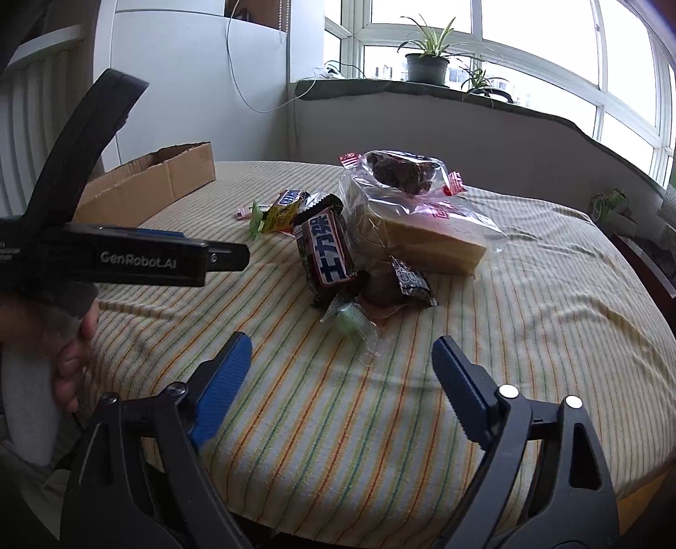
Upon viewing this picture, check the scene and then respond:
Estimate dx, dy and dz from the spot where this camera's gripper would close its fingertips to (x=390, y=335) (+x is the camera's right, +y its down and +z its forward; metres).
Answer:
(0.027, 0.001, 0.008)

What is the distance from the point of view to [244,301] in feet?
0.510

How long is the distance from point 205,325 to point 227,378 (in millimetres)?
66

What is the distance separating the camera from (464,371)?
0.260 ft

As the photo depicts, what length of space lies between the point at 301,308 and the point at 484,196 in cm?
31.9

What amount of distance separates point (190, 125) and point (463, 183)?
30.05 inches

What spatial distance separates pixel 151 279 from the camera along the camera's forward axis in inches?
3.48

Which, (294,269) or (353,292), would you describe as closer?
(353,292)

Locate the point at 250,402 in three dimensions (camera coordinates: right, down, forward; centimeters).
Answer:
(-4.1, 6.2, 10.2)

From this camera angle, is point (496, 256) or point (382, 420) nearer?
point (382, 420)

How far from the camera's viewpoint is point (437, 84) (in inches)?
25.32

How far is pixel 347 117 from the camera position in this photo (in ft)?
2.388

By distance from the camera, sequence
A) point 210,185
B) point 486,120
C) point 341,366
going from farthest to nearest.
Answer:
point 486,120
point 210,185
point 341,366

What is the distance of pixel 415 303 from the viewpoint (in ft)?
0.513

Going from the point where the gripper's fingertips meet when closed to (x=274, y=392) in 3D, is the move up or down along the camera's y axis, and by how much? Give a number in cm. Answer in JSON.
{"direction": "down", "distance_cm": 2.2}

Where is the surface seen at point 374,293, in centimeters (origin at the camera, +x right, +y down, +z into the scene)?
(2.0, 1.6, 15.0)

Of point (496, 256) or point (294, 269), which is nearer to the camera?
point (294, 269)

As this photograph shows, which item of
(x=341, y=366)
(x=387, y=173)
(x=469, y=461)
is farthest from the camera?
(x=387, y=173)

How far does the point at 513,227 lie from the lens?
0.836 ft

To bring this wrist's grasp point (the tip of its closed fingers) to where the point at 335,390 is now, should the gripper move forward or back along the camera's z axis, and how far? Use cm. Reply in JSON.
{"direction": "back", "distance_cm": 1.9}

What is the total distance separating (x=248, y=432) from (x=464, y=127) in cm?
82.3

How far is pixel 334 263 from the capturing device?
0.145m

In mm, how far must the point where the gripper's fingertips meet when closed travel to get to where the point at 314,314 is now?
27

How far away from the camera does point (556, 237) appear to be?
242 mm

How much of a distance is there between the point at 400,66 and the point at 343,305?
1598 mm

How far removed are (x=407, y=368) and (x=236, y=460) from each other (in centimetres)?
9.2

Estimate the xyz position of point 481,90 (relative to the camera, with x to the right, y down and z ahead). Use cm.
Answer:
(39.4, -49.2, 51.9)
